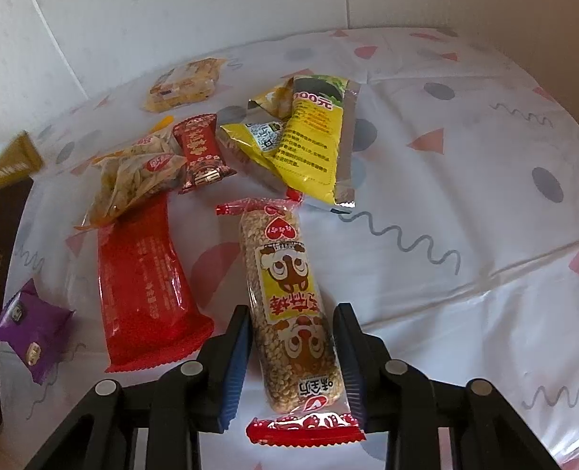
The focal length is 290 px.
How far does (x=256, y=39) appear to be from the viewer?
31.8cm

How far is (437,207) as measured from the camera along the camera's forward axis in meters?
0.146

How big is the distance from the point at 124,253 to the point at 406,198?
160mm

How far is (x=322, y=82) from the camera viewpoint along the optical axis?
179 mm

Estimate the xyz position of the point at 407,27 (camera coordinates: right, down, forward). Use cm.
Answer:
(16.7, -29.6, 31.3)

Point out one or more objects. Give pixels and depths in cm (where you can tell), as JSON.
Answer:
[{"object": "nut bag", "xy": [133, 179], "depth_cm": 15.6}, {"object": "small red candy pack", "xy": [201, 153], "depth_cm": 17.3}, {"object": "patterned tablecloth", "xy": [489, 198], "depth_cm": 14.3}, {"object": "puffed-grain bar", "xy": [292, 307], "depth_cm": 10.7}, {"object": "purple packet", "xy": [33, 328]}, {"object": "biscuit pack", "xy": [182, 87], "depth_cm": 22.2}]

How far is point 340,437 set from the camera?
85 millimetres

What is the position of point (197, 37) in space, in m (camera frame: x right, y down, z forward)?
(-0.120, -0.254, 0.299)

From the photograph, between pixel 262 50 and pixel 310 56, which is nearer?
pixel 310 56

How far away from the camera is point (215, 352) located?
8.5 centimetres

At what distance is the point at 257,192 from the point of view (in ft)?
0.558

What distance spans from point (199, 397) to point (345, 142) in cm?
14.4

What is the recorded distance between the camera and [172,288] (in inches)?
5.09

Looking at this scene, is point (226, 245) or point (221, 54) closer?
point (226, 245)

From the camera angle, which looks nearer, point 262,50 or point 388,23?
point 262,50

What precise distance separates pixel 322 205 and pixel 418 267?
0.058 metres

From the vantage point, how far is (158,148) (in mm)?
184

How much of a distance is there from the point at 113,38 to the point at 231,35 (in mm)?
161
